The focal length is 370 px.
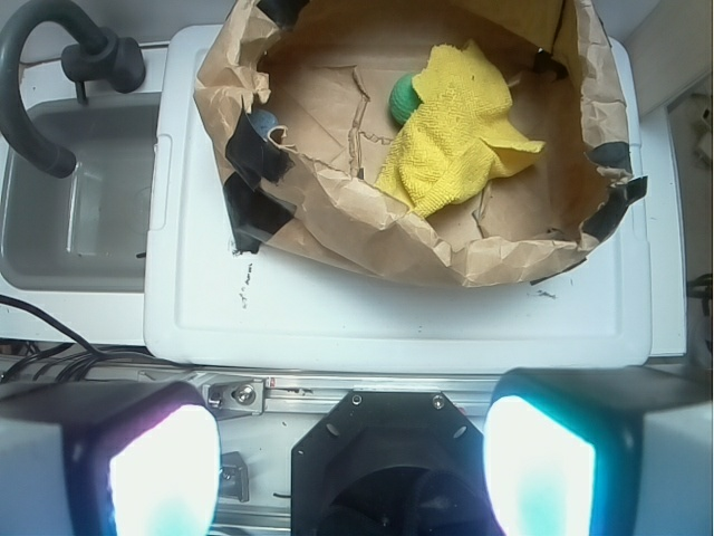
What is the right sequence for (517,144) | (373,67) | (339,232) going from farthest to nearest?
(373,67) > (517,144) > (339,232)

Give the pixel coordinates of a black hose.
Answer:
(11, 92)

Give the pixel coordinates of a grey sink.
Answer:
[73,211]

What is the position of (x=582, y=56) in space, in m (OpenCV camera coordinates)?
(0.140, -0.125, 0.196)

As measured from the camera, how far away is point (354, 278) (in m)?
0.287

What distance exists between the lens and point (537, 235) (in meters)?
0.287

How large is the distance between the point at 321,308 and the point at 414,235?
0.124 m

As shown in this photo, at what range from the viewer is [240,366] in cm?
29.5

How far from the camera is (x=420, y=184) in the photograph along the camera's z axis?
0.251 m

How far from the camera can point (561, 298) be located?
28.2 centimetres

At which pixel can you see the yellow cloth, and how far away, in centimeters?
(457,128), 24.3 centimeters

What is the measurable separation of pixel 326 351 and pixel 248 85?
0.622 feet

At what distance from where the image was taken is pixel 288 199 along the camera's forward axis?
20.5 centimetres

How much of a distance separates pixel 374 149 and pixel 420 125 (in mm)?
59

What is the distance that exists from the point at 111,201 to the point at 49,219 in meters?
0.065

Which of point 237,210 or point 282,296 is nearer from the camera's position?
point 237,210

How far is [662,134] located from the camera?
291 mm

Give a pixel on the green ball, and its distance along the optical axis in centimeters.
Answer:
[405,95], 27.2 centimeters

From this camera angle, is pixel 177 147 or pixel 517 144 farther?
pixel 177 147

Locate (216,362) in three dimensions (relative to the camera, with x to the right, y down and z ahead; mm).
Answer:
(-97, 71, 290)

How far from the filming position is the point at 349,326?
28.4cm
